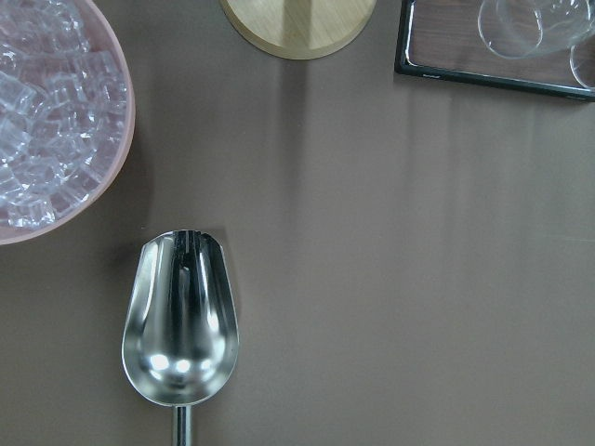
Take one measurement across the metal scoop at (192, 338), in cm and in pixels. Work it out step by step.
Physical size ≈ 9.7 cm
Edge pixels: (123, 333), (238, 342)
Apparent size = √((238 − 123)² + (342 − 333)²) = 115 px
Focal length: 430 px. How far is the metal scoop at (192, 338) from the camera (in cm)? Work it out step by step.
Distance = focal length × physical size / apparent size = 430 × 9.7 / 115 = 36.3 cm
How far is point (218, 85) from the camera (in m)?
0.392
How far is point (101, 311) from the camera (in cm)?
39.3
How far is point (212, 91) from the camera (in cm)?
39.2
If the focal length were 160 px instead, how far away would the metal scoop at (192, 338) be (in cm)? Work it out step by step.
Distance = focal length × physical size / apparent size = 160 × 9.7 / 115 = 13.5 cm
